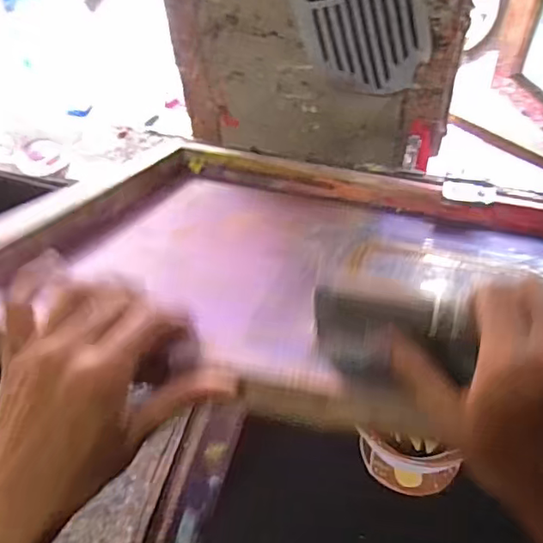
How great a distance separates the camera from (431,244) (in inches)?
23.56

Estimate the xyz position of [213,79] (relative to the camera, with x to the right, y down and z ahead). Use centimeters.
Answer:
(-7.0, -27.4, 84.3)

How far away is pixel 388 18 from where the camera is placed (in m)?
0.681

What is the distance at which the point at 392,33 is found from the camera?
69.2cm

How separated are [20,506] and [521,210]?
561 millimetres

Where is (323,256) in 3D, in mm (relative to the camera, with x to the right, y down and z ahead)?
(59, -14, 555)

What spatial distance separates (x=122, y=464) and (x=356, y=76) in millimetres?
607

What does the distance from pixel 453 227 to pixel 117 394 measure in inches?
18.21

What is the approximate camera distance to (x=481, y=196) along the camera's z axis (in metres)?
0.627

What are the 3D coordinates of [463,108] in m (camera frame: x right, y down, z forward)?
(0.420, -0.344, 1.143)

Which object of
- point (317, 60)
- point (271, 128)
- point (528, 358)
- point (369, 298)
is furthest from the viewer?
point (271, 128)

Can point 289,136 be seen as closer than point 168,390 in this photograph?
No

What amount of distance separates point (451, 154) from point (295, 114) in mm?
334

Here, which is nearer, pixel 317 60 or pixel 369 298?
pixel 369 298

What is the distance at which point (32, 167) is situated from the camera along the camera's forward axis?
32.46 inches

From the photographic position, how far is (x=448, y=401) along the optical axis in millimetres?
272

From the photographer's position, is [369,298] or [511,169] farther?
[511,169]

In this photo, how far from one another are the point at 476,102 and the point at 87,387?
105.3cm

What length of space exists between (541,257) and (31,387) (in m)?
0.520

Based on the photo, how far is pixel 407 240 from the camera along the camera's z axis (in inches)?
23.86

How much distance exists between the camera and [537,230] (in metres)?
0.618

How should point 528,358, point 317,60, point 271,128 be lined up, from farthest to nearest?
point 271,128, point 317,60, point 528,358

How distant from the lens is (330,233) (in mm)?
601
